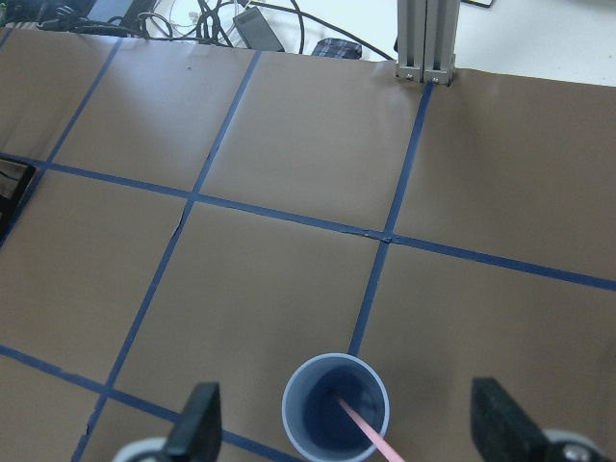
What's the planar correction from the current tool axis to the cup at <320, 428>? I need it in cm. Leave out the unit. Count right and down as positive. -0.4, 14.9
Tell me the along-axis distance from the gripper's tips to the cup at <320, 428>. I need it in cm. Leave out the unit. 23.2
